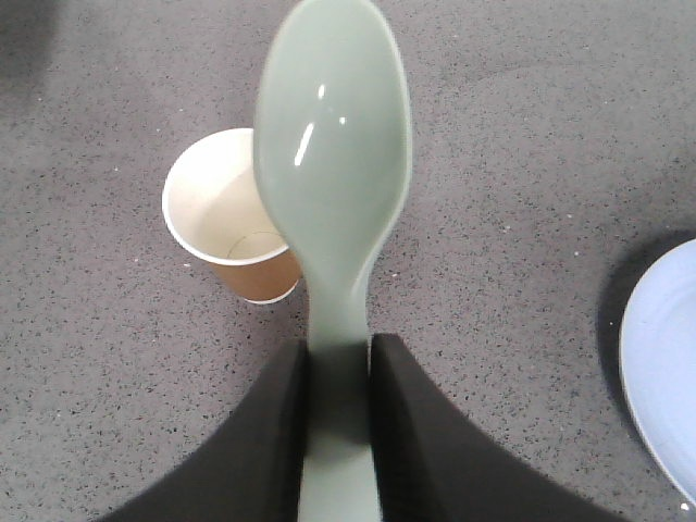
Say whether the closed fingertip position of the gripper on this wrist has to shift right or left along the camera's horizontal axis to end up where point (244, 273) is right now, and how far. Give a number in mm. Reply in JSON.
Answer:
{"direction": "left", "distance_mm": 52}

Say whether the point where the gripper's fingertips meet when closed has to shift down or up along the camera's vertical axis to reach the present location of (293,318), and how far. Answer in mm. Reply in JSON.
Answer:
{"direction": "down", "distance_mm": 30}

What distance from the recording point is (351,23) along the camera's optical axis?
151 millimetres

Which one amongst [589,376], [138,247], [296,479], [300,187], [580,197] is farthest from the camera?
[580,197]

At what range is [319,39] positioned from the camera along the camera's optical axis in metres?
0.150

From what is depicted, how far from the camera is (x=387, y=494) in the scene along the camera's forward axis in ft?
0.312

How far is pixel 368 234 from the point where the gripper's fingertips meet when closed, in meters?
0.033

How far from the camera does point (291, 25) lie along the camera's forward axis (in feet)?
0.483

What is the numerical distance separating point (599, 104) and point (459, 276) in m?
0.222

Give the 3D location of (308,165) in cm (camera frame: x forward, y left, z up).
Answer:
(13.8, 0.7, 1.9)

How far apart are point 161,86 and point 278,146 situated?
0.396m

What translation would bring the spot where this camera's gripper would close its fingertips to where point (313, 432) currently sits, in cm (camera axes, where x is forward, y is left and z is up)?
(-1.3, 0.5, -0.8)

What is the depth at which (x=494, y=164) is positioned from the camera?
46.5 cm

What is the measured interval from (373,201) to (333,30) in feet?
0.170

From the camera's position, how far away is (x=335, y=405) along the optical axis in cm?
10.9

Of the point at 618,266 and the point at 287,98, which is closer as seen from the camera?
the point at 287,98

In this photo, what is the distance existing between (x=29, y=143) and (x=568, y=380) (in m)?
0.473

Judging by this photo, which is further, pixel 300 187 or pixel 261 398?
pixel 300 187

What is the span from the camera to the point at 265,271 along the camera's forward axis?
0.310 metres

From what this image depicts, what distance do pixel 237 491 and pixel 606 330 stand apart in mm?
406

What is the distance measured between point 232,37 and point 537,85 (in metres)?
0.291

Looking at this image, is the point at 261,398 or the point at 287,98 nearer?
the point at 261,398

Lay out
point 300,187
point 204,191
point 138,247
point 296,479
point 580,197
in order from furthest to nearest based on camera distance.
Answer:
1. point 580,197
2. point 138,247
3. point 204,191
4. point 300,187
5. point 296,479

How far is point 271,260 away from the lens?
0.292 meters

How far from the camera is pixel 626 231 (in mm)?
442

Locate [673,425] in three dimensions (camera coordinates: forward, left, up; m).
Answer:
(0.371, -0.232, -0.128)

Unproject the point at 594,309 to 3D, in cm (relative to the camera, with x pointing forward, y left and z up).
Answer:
(41.3, -19.7, -5.4)
